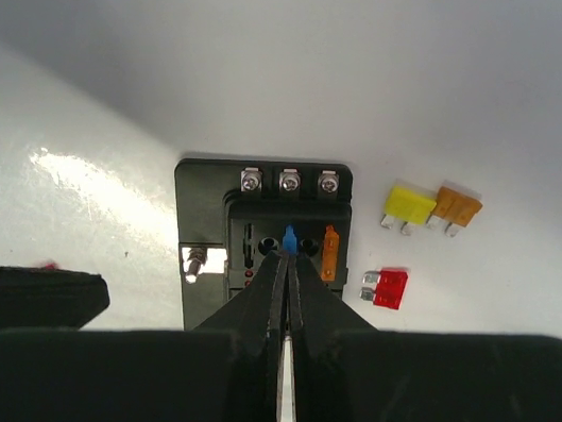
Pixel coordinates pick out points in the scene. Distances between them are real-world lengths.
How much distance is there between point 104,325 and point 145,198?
7.0 cm

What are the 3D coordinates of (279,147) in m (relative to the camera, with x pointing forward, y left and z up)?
(0.163, 0.000, 0.025)

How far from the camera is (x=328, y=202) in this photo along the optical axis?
0.17m

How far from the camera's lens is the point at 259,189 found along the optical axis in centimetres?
16.3

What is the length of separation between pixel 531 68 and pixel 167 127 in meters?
0.14

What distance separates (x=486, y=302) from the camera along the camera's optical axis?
0.19 metres

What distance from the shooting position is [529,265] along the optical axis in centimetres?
18.4

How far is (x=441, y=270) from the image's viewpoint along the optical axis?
0.609 ft

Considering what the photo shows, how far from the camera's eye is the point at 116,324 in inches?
7.81

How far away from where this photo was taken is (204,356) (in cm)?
3.3

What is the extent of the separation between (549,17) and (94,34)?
161 mm

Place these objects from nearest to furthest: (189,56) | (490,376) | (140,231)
(490,376)
(189,56)
(140,231)

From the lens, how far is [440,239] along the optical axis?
0.18 m

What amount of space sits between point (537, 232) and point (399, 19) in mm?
109

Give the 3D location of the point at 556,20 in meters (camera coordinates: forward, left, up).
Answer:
(0.143, -0.098, 0.068)

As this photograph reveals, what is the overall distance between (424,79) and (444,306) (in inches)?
4.15

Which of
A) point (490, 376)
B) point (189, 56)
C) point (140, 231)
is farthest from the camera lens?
point (140, 231)

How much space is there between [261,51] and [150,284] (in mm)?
111

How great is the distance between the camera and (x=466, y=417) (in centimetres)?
2.9

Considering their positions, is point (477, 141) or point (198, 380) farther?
point (477, 141)

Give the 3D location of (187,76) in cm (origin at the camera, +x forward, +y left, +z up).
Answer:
(15.3, 3.4, 4.9)

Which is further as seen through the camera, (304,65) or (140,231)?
(140,231)

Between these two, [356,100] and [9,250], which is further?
[9,250]
